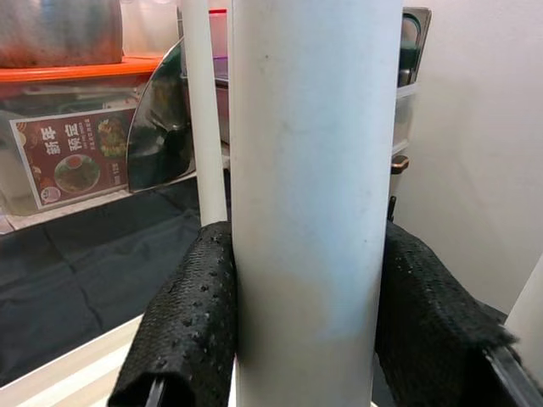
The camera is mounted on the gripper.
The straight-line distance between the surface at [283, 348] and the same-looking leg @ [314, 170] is 1.5 in.
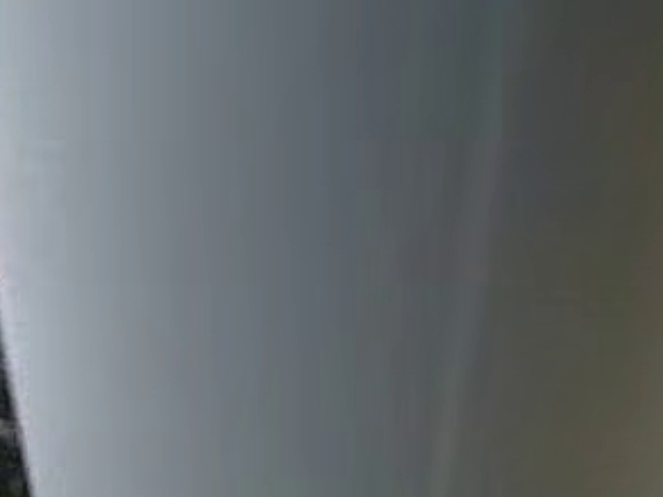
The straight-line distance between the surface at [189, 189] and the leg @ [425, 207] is 0.5 in.
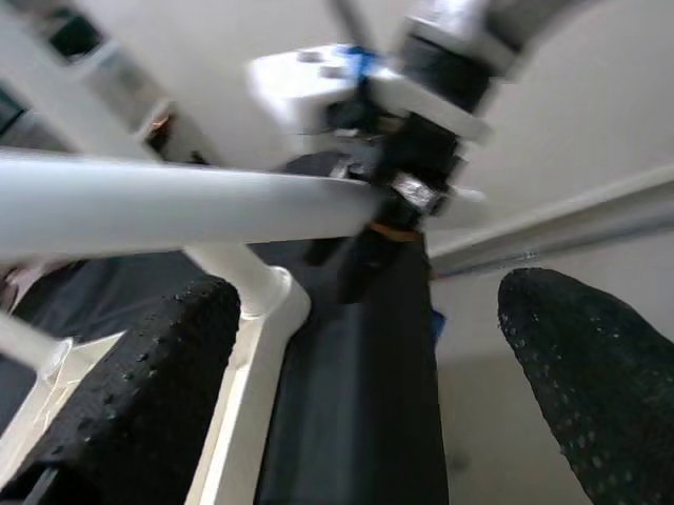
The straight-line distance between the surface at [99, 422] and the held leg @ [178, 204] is 6.4 in.
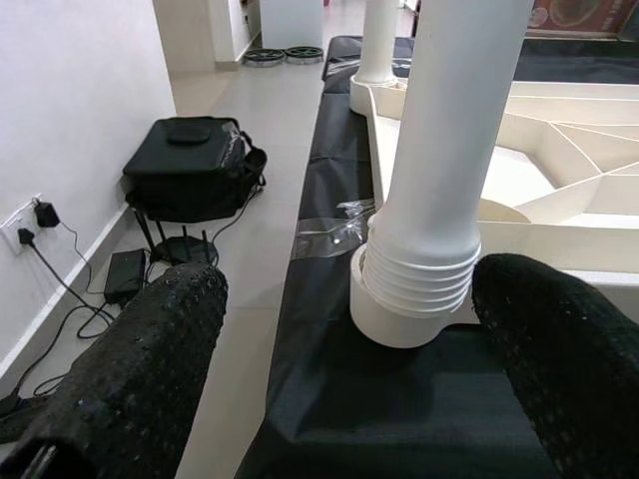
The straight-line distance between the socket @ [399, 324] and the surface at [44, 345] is 42.2 in.
